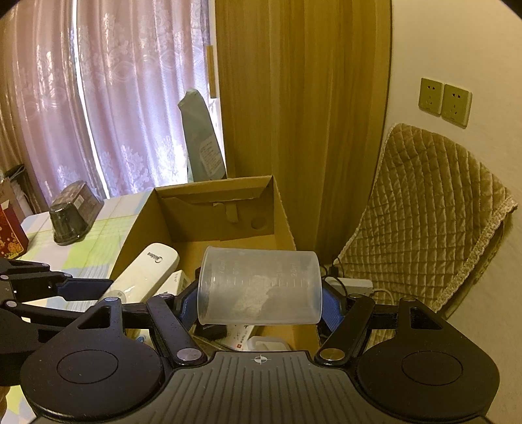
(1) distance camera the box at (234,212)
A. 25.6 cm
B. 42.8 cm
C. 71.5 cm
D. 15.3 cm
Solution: B
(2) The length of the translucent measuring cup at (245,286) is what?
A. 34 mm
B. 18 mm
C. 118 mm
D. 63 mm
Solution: D
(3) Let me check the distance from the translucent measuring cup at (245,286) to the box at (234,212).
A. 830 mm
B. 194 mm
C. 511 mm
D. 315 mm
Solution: D
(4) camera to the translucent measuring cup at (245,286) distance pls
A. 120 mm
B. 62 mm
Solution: A
